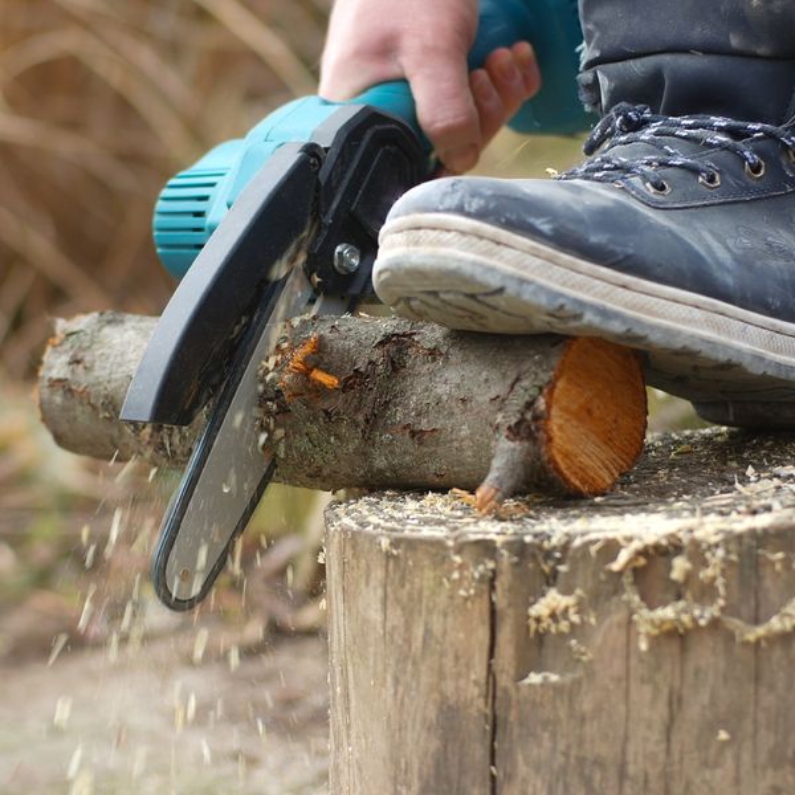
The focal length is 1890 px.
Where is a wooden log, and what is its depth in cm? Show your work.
Position in the image: (384, 403)
Opposite edges: (40, 387), (644, 419)
Size in the image = sqrt((644 - 40)^2 + (419 - 387)^2) = 605 px
Physical size: about 31.0 cm
Distance = focal length * physical size / size in the image = 1890 * 31.0 / 605 = 96.8 cm
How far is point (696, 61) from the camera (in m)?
0.99
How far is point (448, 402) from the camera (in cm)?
94.6
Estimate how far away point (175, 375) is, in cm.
93.9
